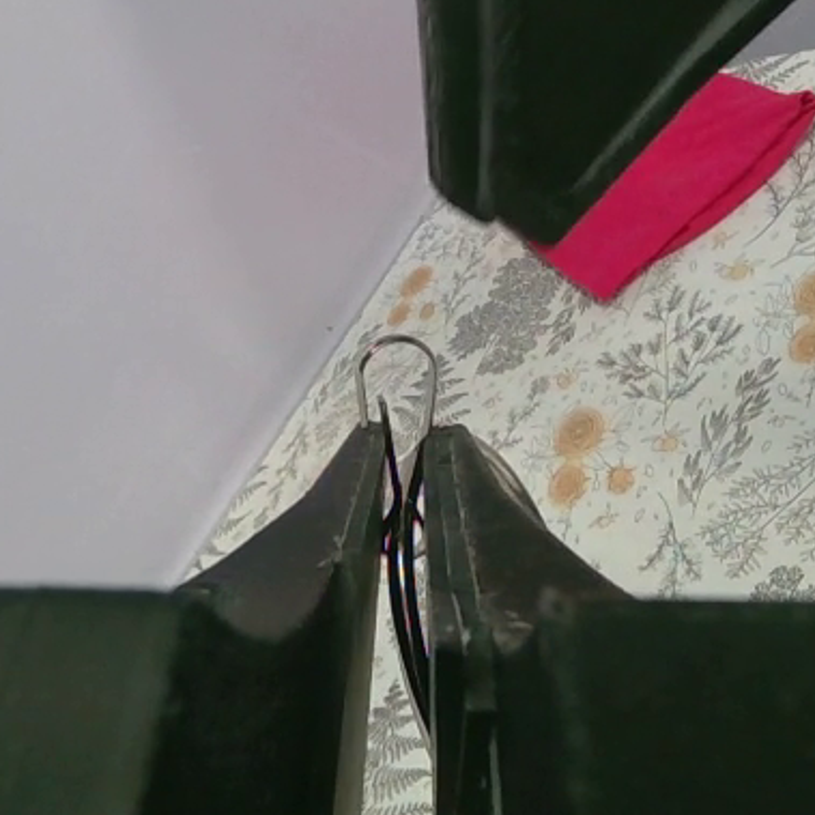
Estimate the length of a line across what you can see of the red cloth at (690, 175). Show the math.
True size ~ 21.3 cm
Edges: (576, 283), (778, 93)
Size in the image = sqrt((778 - 576)**2 + (283 - 93)**2) = 277 px
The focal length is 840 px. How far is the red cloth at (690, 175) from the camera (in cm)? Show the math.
Depth = focal length * true size / size in the image = 840 * 21.3 / 277 = 64.6 cm
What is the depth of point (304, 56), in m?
0.828
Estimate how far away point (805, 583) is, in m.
0.421
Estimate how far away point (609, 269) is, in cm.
64.6
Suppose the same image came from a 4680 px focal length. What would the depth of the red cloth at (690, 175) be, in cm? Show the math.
Depth = focal length * true size / size in the image = 4680 * 21.3 / 277 = 359.9 cm
